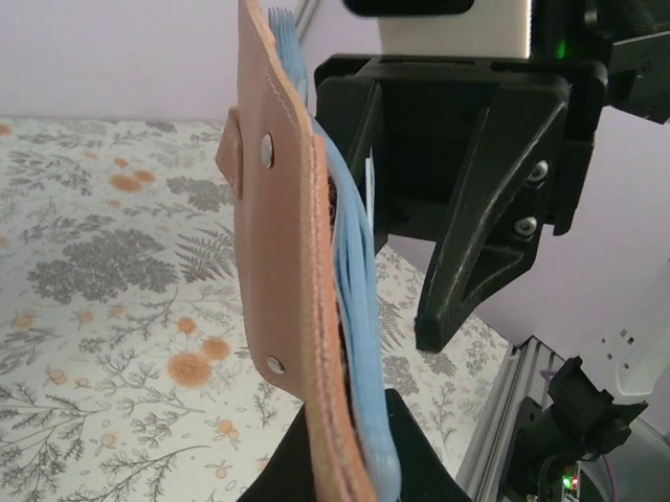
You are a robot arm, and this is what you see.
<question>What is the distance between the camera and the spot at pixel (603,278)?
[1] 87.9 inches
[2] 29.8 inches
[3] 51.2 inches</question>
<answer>[2] 29.8 inches</answer>
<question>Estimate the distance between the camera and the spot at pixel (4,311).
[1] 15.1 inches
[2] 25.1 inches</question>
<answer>[1] 15.1 inches</answer>
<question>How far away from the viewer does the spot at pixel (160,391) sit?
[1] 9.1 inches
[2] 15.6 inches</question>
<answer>[2] 15.6 inches</answer>
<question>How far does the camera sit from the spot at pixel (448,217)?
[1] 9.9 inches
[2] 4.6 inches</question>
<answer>[2] 4.6 inches</answer>
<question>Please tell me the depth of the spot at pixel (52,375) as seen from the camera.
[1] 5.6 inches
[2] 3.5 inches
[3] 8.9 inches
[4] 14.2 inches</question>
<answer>[4] 14.2 inches</answer>
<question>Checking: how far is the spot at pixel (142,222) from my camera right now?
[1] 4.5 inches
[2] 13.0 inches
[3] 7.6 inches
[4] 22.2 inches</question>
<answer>[4] 22.2 inches</answer>
